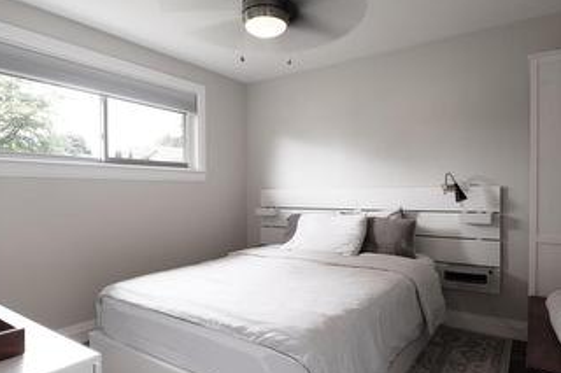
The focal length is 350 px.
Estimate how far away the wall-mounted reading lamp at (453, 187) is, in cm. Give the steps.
Edge pixels: (445, 173), (466, 200)
True size ≈ 26.9 cm
Apparent size = √((466 - 445)² + (200 - 173)²) = 34 px
Distance = focal length · true size / apparent size = 350 · 26.9 / 34 = 276.9 cm
